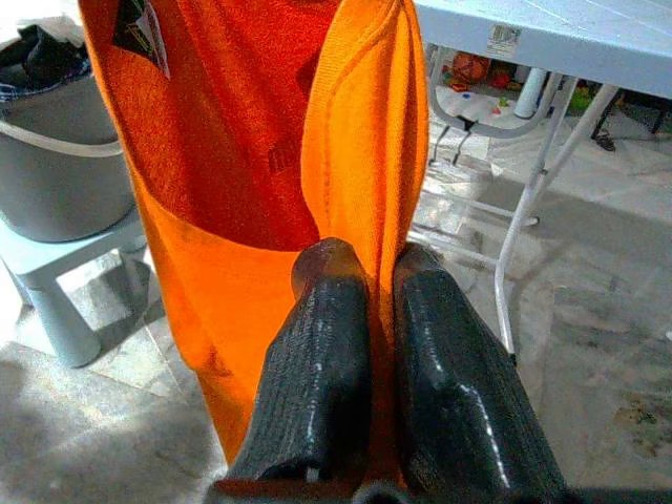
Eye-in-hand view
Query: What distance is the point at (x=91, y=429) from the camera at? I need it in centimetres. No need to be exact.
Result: 81 cm
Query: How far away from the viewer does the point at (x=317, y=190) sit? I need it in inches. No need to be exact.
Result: 5 in
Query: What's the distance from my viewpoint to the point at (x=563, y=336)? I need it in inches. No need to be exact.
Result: 40 in
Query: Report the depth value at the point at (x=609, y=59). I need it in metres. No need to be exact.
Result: 0.47 m
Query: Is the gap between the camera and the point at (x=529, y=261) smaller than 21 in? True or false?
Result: false
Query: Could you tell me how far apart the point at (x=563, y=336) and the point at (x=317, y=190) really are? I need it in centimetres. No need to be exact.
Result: 107 cm
